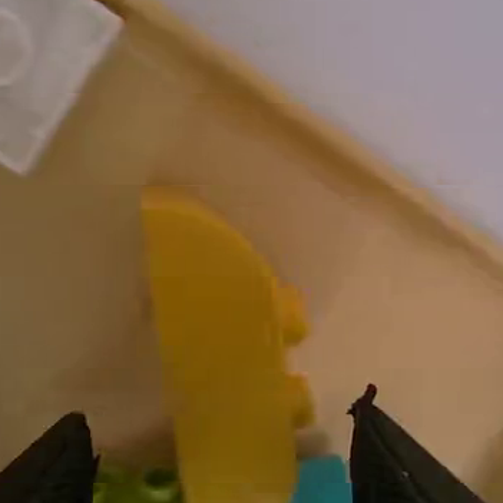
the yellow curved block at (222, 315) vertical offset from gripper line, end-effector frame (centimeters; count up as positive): +2.2
